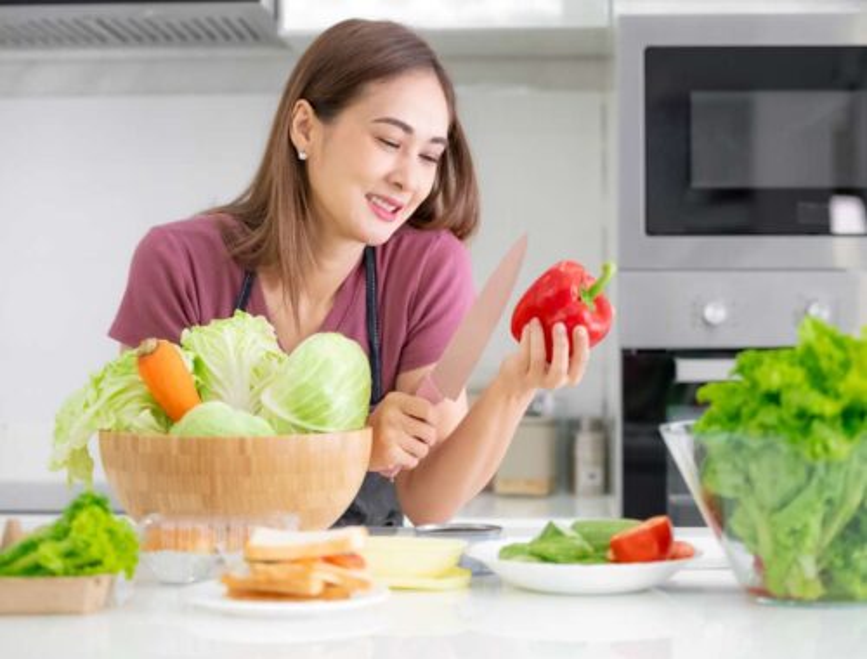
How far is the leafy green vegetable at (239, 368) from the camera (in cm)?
174.1
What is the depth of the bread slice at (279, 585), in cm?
144.6
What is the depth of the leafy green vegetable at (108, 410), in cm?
172.9
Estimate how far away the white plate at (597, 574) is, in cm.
153.8
